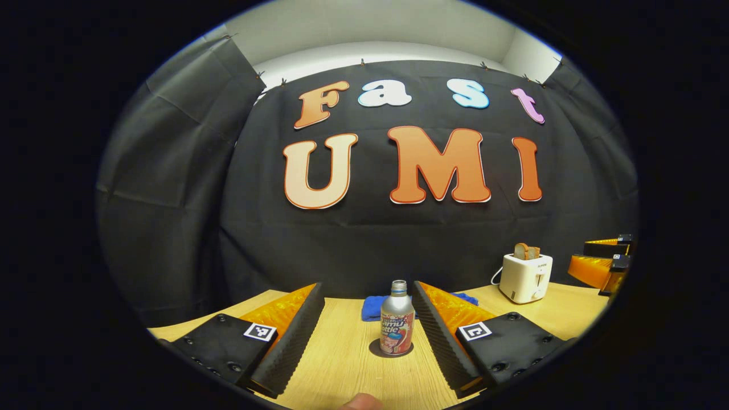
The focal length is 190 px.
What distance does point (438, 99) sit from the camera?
0.60m

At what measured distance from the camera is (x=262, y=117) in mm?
799

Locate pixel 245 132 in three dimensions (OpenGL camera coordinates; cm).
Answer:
(-63.6, 46.0, -75.2)

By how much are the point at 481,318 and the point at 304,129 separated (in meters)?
0.86

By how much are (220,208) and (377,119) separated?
2.513 feet

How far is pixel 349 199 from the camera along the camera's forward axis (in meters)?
0.58

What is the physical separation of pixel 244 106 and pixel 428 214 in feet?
4.06

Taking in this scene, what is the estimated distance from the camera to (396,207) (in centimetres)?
55.3

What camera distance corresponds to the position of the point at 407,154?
56.9cm

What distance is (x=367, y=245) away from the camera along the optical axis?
22.12 inches

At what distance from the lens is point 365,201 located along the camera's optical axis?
0.57 m

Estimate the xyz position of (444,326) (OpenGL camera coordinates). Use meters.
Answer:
(0.047, -0.077, -0.077)

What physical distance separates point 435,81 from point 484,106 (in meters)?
0.28

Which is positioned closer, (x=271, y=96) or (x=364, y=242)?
(x=364, y=242)

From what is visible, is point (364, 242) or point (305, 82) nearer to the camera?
point (364, 242)

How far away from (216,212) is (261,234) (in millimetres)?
245

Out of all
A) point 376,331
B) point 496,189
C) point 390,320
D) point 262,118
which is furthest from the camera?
point 262,118

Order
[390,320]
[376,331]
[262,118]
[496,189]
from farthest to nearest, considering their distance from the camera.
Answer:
1. [262,118]
2. [496,189]
3. [376,331]
4. [390,320]

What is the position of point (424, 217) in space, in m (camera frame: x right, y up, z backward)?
(0.187, -0.034, -0.537)

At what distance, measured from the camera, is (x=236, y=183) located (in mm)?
641

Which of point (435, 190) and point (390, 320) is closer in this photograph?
point (390, 320)

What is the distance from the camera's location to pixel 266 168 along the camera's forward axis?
2.219ft

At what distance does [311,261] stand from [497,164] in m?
0.77
